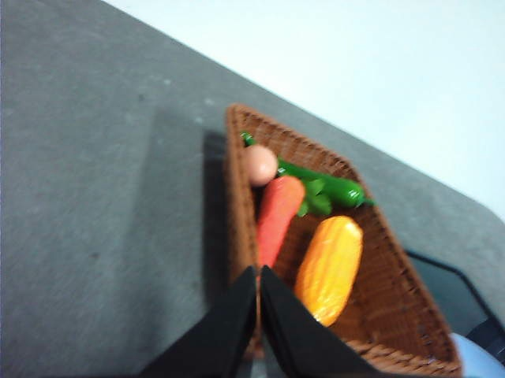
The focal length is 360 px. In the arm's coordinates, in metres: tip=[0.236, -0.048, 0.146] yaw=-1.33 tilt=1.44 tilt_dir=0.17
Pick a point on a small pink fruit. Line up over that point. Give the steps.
Small pink fruit: pixel (259, 164)
Where the gripper would land: below the image
Offset right in the image: about 0.036 m
Offset up in the image: about 0.243 m
Image right, in the arm's axes = (cos(yaw), sin(yaw)) = (cos(-1.33), sin(-1.33)) = (0.238, -0.971)
Image up, in the arm's axes = (-sin(yaw), cos(yaw)) = (0.971, 0.238)
Move = offset right * image right + offset up * image up = 0.036 * (0.238, -0.971) + 0.243 * (0.971, 0.238) = (0.245, 0.023) m
Goal = tip + move = (0.236, -0.048) + (0.245, 0.023) = (0.481, -0.025) m
Length of the move = sqrt(0.245^2 + 0.023^2) = 0.246 m
Lined up already (within 0.02 m)? 0.246 >= 0.02, so no
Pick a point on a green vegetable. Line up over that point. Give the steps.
Green vegetable: pixel (332, 189)
Where the gripper would land: below the image
Offset right in the image: about 0.131 m
Offset up in the image: about 0.270 m
Image right, in the arm's axes = (cos(yaw), sin(yaw)) = (cos(-1.33), sin(-1.33)) = (0.238, -0.971)
Image up, in the arm's axes = (-sin(yaw), cos(yaw)) = (0.971, 0.238)
Move = offset right * image right + offset up * image up = 0.131 * (0.238, -0.971) + 0.270 * (0.971, 0.238) = (0.293, -0.063) m
Goal = tip + move = (0.236, -0.048) + (0.293, -0.063) = (0.529, -0.111) m
Length of the move = sqrt(0.293^2 + (-0.063)^2) = 0.300 m
Lined up already (within 0.02 m)? 0.300 >= 0.02, so no
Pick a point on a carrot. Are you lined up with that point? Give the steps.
Carrot: pixel (275, 216)
Where the gripper would land: below the image
Offset right in the image: about 0.057 m
Offset up in the image: about 0.175 m
Image right, in the arm's axes = (cos(yaw), sin(yaw)) = (cos(-1.33), sin(-1.33)) = (0.238, -0.971)
Image up, in the arm's axes = (-sin(yaw), cos(yaw)) = (0.971, 0.238)
Move = offset right * image right + offset up * image up = 0.057 * (0.238, -0.971) + 0.175 * (0.971, 0.238) = (0.183, -0.014) m
Goal = tip + move = (0.236, -0.048) + (0.183, -0.014) = (0.419, -0.062) m
Length of the move = sqrt(0.183^2 + (-0.014)^2) = 0.184 m
Lined up (within 0.02 m)? 0.184 >= 0.02, so no
